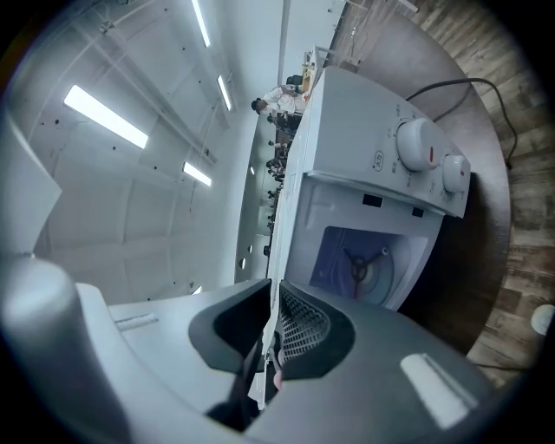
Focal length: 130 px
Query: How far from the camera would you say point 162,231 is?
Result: 265.6 centimeters.
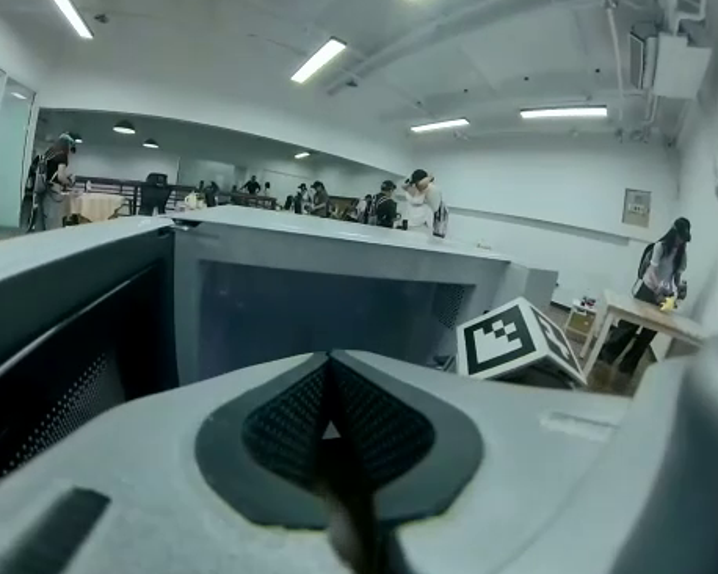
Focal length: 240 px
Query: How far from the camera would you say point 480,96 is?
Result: 307.0 centimeters.
